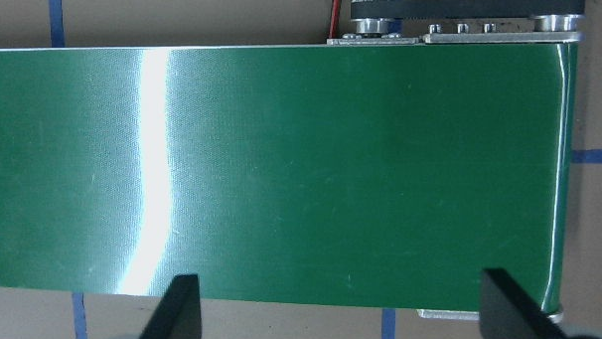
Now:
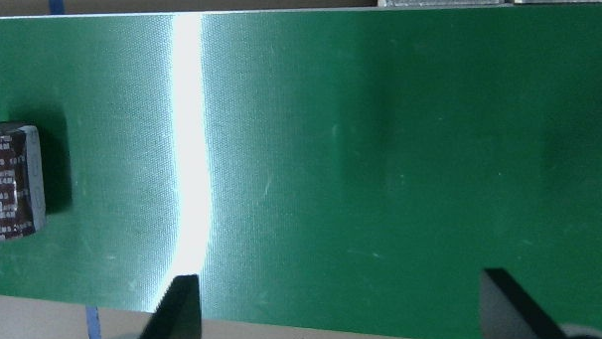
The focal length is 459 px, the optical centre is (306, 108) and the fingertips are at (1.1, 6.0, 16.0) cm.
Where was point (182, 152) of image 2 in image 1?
[147, 158]
